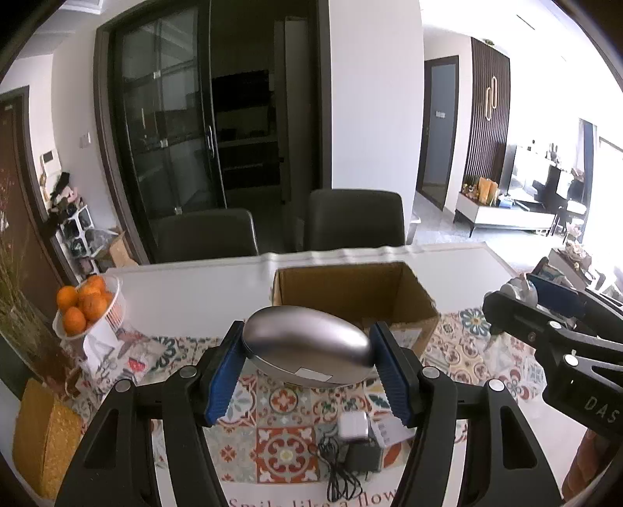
From where this photo was taken, how far away is the cardboard box near (352, 296)? (in mm) Roughly is fine.
Answer: Roughly 448 millimeters
Would the silver oval case near (306, 343) be more than 160 millimeters from the camera in this shot?
Answer: No
Camera distance of the surface at (375, 350)? (in mm) Roughly is fine.
Answer: Roughly 105 millimeters
delta depth the surface at (223, 119) vs the surface at (150, 261)? (in mm) Roughly is fine.
Answer: Roughly 926 millimeters
